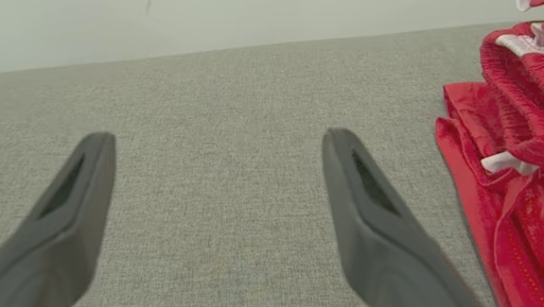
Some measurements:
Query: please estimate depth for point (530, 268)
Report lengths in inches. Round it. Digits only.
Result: 9
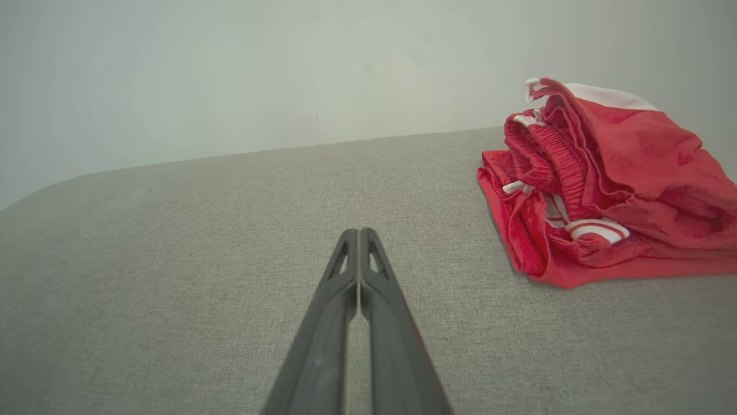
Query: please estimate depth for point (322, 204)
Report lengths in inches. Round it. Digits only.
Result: 11
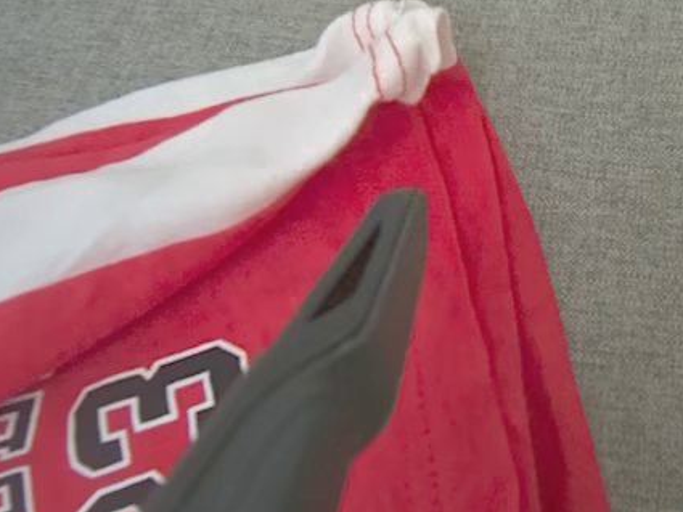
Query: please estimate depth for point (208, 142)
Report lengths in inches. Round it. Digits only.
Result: 6
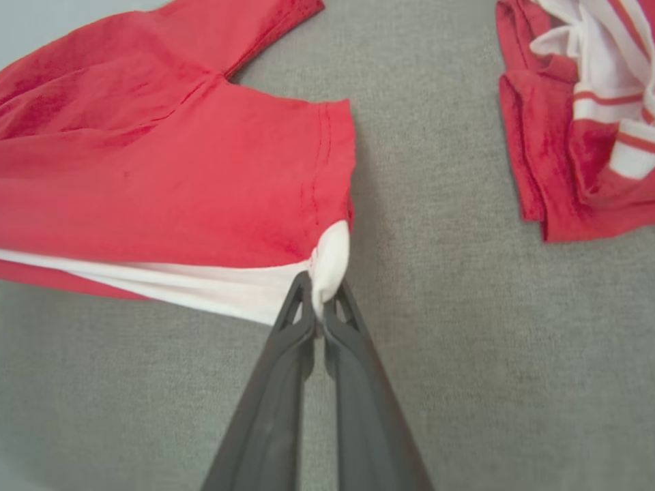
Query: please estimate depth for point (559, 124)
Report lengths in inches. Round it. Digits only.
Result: 6
